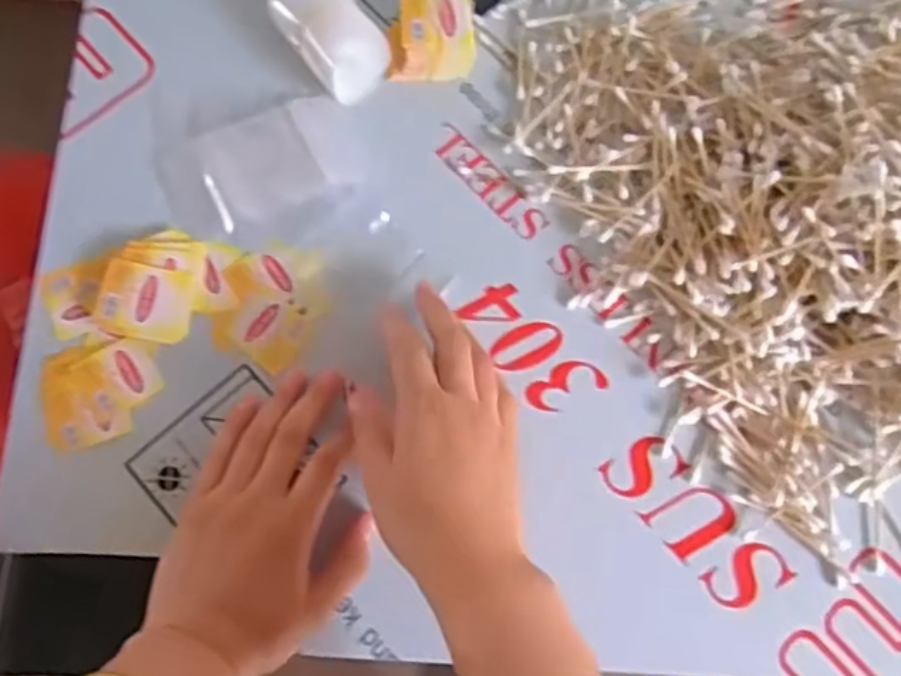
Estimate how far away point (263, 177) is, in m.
0.505
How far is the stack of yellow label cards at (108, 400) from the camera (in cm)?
46.9
